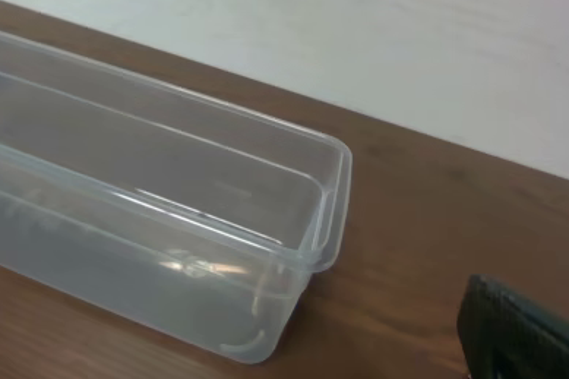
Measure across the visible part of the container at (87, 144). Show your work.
True size ≈ 15.4 cm
Edge pixels: (36, 279), (106, 65)
Apparent size = √((106 - 36)² + (279 - 65)²) = 225 px
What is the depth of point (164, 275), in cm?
25.7
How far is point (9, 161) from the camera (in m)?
0.247
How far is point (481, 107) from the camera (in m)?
0.553
